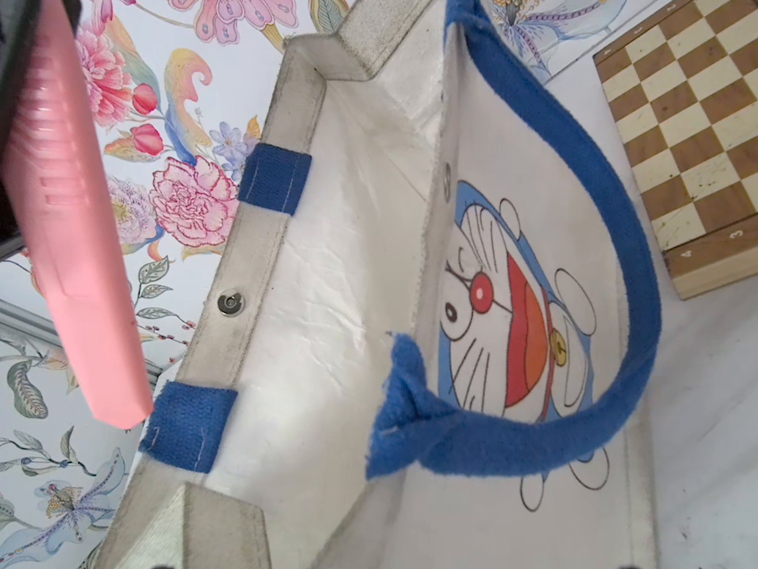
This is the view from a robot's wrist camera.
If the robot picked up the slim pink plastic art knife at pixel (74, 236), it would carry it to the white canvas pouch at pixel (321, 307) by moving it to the right in the frame.
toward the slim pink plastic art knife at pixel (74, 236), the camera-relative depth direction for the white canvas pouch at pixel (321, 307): closer
